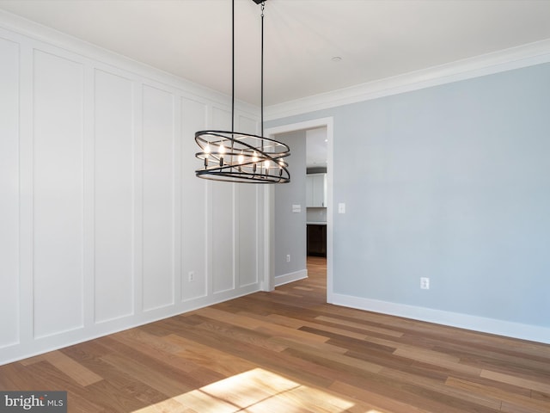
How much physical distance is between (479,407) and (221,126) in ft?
12.7

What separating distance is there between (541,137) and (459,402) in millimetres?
2473

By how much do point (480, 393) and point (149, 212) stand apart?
325 cm

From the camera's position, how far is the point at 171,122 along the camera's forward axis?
384 cm

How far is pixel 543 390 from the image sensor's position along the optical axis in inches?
87.8

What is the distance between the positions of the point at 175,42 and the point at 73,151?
135 cm

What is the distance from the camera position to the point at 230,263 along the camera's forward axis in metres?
4.59

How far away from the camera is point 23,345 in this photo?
2.68 m

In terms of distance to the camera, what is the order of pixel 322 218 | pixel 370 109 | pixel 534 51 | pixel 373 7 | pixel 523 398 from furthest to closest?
1. pixel 322 218
2. pixel 370 109
3. pixel 534 51
4. pixel 373 7
5. pixel 523 398

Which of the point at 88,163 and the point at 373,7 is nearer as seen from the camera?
the point at 373,7

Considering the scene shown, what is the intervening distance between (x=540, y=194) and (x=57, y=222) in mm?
4330

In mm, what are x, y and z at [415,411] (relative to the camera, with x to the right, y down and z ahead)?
(827, 1206, 1974)

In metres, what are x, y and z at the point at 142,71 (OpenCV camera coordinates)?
(-1.40, -1.42, 3.53)

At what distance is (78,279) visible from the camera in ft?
9.93

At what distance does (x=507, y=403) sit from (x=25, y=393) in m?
3.06

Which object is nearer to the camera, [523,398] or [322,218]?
[523,398]

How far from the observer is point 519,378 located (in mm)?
2393

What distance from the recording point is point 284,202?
570cm

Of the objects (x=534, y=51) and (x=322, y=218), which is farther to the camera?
(x=322, y=218)

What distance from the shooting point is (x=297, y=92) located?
14.3 ft

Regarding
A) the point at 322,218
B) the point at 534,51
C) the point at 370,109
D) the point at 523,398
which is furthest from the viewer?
the point at 322,218

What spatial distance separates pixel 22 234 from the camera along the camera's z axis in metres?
2.70

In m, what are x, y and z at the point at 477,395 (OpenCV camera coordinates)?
(1.31, 1.22, 2.16)
